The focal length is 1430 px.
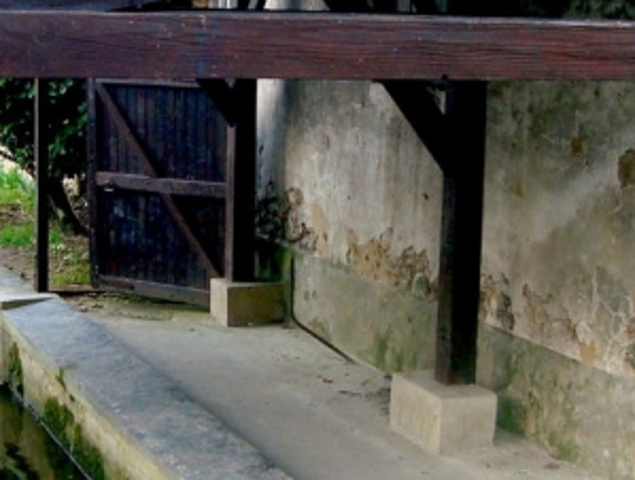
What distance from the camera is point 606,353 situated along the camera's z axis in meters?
6.91

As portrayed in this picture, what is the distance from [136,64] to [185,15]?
0.70 ft

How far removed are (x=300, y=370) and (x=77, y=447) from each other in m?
1.56

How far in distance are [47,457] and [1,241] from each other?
18.7ft

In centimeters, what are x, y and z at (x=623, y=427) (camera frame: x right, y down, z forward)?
(144, 89, 679)

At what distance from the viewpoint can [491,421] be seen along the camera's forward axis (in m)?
7.40

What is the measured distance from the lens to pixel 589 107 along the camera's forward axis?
7.02 m

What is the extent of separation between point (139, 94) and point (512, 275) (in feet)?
15.2

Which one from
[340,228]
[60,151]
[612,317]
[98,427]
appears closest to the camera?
[612,317]

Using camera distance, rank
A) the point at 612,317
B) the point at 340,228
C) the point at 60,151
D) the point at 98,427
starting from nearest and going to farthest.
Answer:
the point at 612,317, the point at 98,427, the point at 340,228, the point at 60,151

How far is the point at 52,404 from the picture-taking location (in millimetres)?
9183

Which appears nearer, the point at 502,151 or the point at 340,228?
the point at 502,151

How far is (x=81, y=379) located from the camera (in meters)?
8.58

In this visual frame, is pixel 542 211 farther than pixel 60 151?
No

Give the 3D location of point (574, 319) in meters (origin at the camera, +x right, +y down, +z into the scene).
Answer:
(1.28, 0.40, 7.16)

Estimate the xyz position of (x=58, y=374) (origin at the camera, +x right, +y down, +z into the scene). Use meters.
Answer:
(-1.65, 0.86, 8.99)

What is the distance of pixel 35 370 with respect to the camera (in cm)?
967

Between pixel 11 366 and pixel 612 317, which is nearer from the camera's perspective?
pixel 612 317

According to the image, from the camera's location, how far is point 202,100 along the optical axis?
1103cm

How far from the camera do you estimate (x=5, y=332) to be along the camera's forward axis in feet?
34.3

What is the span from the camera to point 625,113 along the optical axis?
22.1 feet

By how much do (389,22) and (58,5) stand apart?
1053 mm

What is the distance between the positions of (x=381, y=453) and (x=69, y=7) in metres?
3.68
